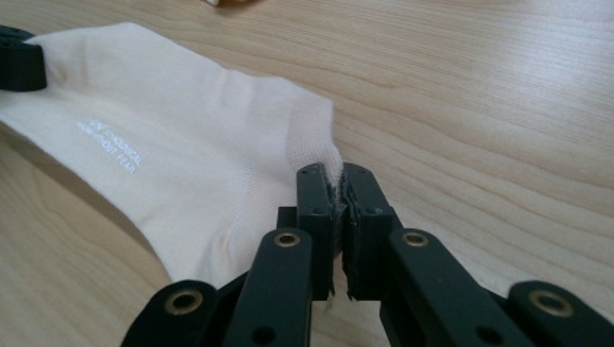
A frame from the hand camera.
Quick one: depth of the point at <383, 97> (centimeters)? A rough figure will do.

16

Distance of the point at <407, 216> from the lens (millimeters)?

127

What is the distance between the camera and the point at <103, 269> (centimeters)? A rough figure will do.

13

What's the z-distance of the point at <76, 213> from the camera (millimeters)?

148

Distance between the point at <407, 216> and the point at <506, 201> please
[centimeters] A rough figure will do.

4

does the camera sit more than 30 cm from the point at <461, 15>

nope

